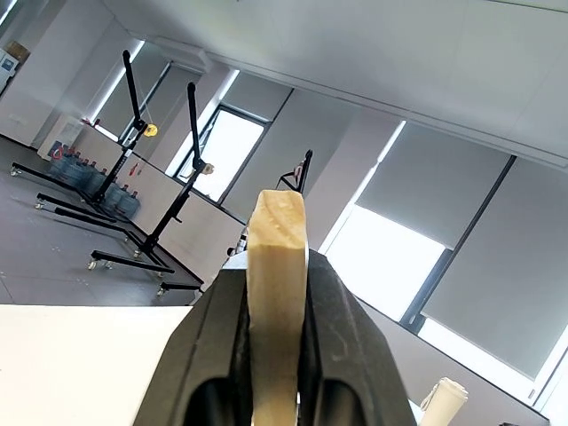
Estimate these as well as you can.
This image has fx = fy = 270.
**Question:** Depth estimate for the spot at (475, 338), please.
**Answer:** ~1973 mm

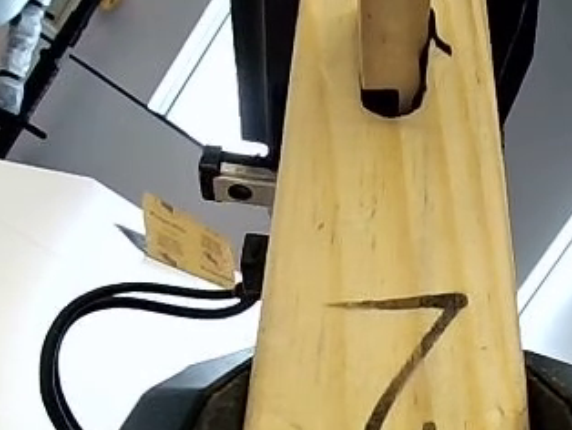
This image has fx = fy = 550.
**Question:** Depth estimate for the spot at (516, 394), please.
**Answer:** ~71 mm

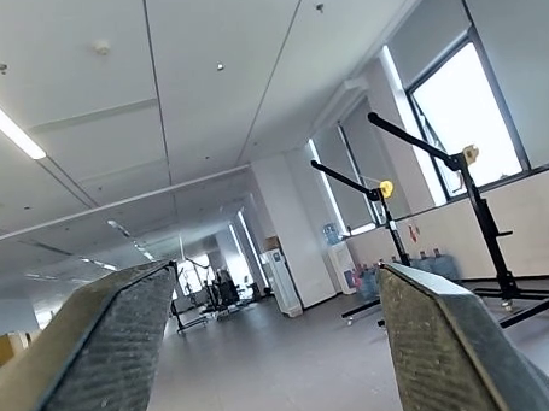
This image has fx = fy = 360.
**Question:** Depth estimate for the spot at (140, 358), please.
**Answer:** ~78 mm

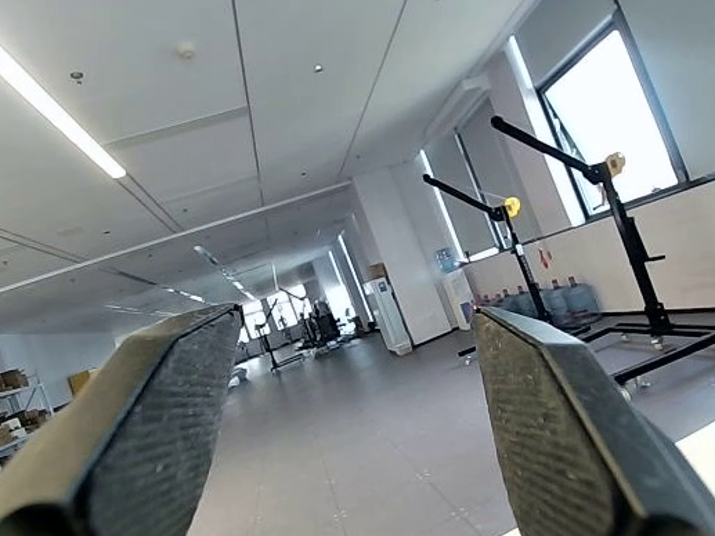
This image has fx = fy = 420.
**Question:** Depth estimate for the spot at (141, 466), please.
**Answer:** ~61 mm

